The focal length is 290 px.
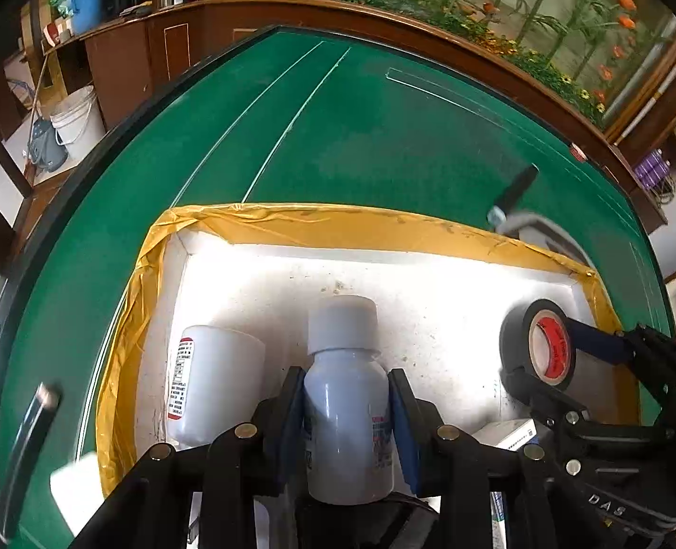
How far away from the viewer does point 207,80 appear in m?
0.229

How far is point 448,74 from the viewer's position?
362mm

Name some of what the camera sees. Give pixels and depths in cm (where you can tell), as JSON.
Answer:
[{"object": "black marker", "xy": [516, 192], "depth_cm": 21.9}, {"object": "pen", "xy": [32, 444]}, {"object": "white capped bottle", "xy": [344, 400], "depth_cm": 8.8}]

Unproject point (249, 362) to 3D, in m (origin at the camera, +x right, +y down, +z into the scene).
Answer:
(-0.033, 0.032, 0.099)

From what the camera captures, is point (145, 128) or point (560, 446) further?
point (145, 128)

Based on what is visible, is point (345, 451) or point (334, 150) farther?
point (334, 150)

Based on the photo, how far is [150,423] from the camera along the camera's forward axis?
0.097 m

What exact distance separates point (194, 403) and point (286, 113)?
223mm

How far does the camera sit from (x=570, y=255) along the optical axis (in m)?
0.214

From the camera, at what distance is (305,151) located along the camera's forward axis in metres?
0.193

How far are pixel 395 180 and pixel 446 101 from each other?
204 millimetres

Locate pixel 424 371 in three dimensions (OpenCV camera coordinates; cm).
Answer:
(4.3, 4.7, 13.3)

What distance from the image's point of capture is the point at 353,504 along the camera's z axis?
0.075 metres

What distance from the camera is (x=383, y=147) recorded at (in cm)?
21.5

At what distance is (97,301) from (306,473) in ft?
0.444

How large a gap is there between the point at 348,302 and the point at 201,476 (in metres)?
0.075

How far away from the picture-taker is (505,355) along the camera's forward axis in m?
0.140

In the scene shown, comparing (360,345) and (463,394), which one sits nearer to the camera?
(360,345)
